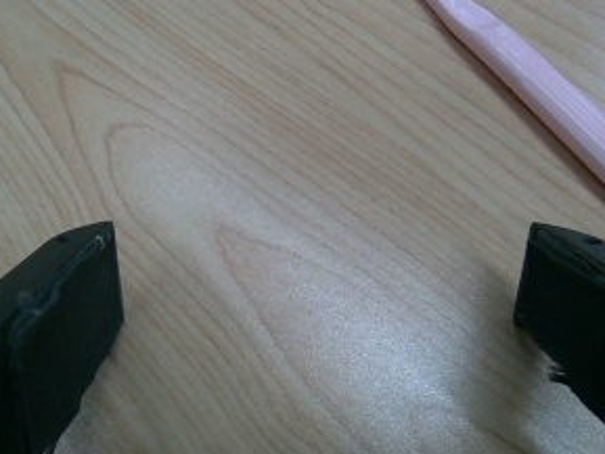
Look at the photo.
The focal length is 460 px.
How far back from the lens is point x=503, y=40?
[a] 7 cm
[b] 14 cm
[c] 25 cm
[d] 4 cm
b
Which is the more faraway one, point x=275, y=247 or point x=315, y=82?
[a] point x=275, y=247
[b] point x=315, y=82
b
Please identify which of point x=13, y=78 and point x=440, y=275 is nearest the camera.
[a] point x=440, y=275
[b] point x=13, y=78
a
